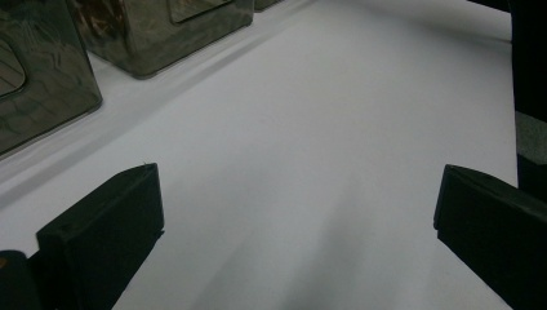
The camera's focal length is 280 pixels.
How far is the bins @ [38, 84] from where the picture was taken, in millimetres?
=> It's roughly 146mm from the lens.
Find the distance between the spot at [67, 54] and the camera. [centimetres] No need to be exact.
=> It's about 15cm away.
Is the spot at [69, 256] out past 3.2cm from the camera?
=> yes
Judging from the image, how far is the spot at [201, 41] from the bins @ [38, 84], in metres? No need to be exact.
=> 0.13m
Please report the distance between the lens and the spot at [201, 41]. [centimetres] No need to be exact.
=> I'd say 24cm.
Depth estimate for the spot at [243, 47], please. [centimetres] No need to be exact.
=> Its depth is about 26cm.
